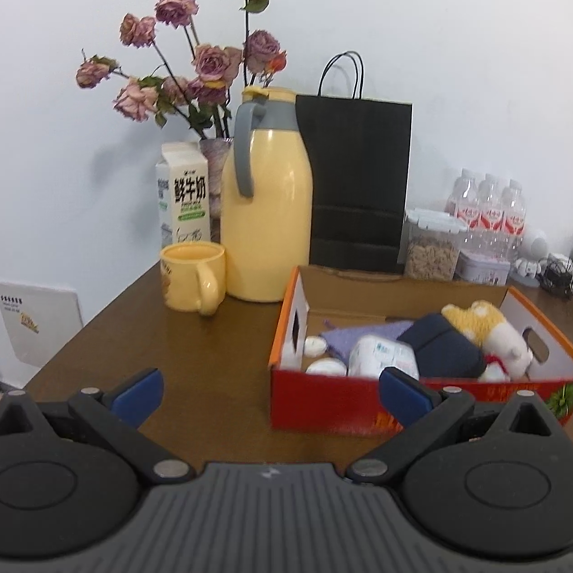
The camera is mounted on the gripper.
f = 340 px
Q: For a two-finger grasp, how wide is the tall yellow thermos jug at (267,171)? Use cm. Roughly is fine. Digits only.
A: 13
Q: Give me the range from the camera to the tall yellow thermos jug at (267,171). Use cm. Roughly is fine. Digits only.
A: 44
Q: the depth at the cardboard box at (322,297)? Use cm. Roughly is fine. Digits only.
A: 46
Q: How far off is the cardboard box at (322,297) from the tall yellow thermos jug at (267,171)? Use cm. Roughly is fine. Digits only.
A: 19
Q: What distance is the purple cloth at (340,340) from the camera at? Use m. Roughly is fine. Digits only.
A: 0.39
